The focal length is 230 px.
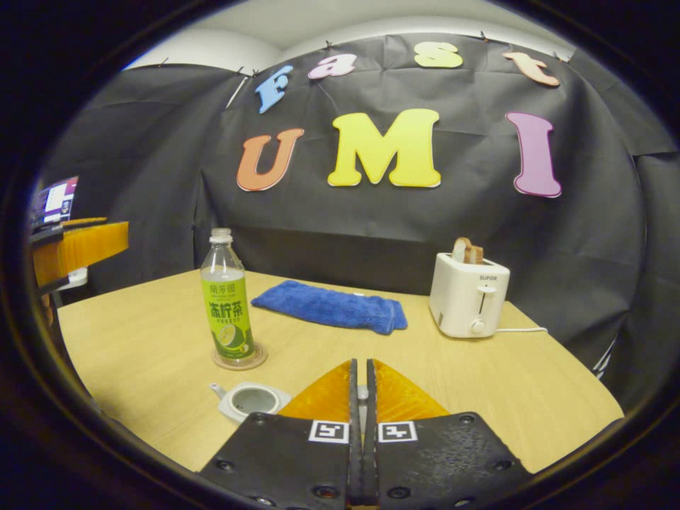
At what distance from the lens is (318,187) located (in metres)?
0.756

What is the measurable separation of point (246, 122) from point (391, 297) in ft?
3.571

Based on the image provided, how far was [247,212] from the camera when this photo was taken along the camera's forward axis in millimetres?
874

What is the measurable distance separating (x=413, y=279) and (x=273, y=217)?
54.4 centimetres

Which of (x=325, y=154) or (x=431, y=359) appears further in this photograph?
(x=325, y=154)

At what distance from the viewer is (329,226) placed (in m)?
0.746

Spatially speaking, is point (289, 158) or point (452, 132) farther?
point (289, 158)

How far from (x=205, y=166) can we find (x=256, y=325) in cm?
95.0

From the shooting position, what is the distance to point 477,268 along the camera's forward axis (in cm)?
37.7

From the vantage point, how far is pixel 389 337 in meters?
0.428

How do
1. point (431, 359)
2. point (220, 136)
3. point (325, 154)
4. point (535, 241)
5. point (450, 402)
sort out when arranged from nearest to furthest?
point (450, 402) → point (431, 359) → point (535, 241) → point (325, 154) → point (220, 136)

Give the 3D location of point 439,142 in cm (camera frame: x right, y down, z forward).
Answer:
(27.6, -37.7, 56.1)

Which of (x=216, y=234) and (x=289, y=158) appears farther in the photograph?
(x=289, y=158)

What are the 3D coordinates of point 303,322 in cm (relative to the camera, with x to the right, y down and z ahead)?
(-8.2, 16.6, 48.9)

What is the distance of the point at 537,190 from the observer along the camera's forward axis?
0.429 m

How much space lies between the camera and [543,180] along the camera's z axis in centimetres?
41.1

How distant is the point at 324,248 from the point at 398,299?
0.987ft

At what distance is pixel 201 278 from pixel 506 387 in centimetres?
46.8

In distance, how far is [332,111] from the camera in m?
0.708

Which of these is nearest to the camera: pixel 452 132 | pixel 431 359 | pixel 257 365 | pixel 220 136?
pixel 257 365

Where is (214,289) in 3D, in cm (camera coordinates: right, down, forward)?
(-16.3, 4.6, 26.7)

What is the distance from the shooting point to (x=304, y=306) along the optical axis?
55.3 cm

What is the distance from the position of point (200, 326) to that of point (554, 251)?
3.035ft
